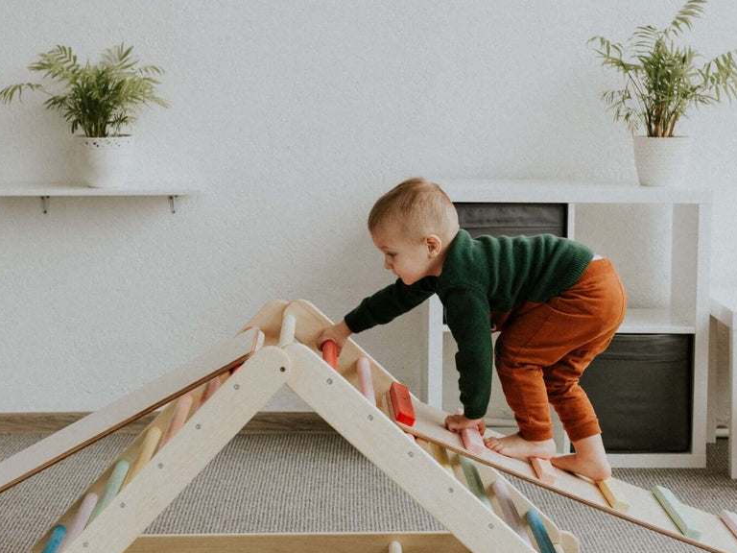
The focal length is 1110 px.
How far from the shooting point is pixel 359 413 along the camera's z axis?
198 cm

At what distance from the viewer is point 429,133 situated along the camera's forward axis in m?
3.63

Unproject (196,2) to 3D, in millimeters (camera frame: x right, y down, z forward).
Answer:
(-557, -886, 3570)

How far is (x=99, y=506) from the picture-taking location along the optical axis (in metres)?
2.15

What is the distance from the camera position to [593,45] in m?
3.59

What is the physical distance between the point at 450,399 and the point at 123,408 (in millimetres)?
1593

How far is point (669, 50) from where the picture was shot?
3.54 meters

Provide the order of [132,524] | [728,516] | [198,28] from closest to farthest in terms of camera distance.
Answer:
[132,524]
[728,516]
[198,28]

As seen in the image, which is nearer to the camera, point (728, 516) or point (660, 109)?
point (728, 516)

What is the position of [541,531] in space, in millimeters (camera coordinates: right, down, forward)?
(349, 513, 2234)

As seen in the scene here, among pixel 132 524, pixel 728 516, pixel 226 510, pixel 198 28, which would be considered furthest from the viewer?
pixel 198 28

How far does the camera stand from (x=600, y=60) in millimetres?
3596

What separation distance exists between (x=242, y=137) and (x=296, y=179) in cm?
22

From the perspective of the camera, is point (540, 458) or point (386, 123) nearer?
point (540, 458)

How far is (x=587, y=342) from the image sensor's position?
7.96 feet

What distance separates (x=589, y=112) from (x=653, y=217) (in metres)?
0.41

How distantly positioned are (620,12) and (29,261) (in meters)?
2.10

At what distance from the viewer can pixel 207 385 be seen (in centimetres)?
236

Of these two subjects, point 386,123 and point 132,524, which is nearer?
point 132,524

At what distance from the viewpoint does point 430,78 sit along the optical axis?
361cm

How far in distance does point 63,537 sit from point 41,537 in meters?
0.55

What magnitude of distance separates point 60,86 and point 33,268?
0.60 meters

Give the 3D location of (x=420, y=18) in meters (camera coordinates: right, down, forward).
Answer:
(0.17, -0.83, 3.58)
